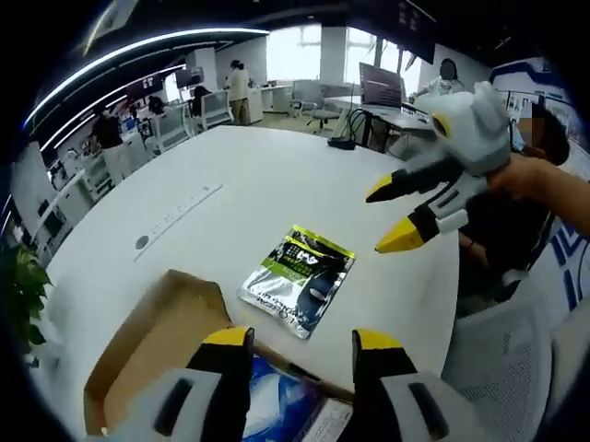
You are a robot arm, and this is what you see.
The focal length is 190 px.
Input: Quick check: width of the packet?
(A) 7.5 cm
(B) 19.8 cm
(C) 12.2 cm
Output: (C)
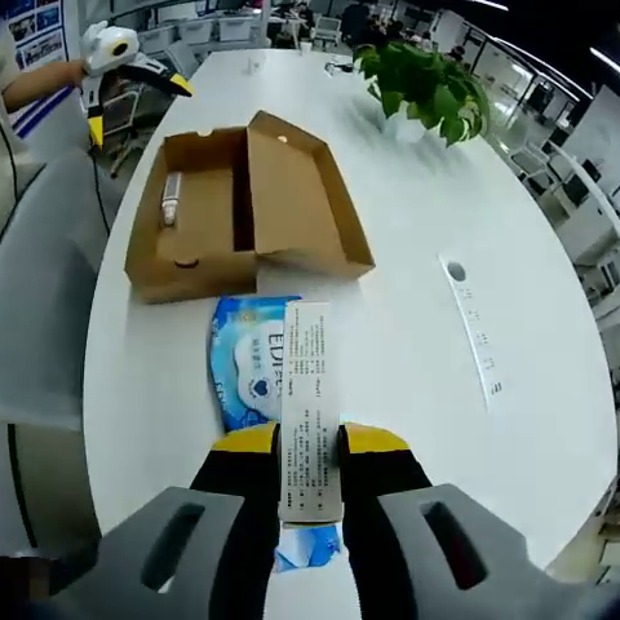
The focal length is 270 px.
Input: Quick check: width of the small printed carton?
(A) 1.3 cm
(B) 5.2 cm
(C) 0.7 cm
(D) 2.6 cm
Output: (D)
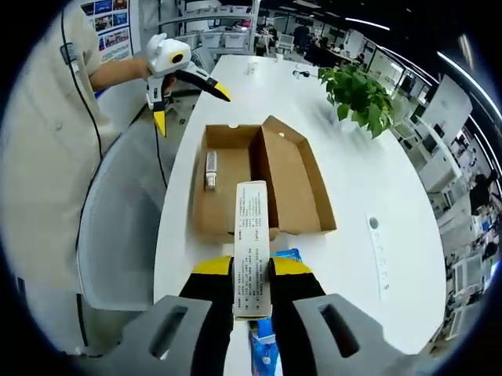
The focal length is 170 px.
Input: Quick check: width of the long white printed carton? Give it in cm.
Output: 2.7 cm
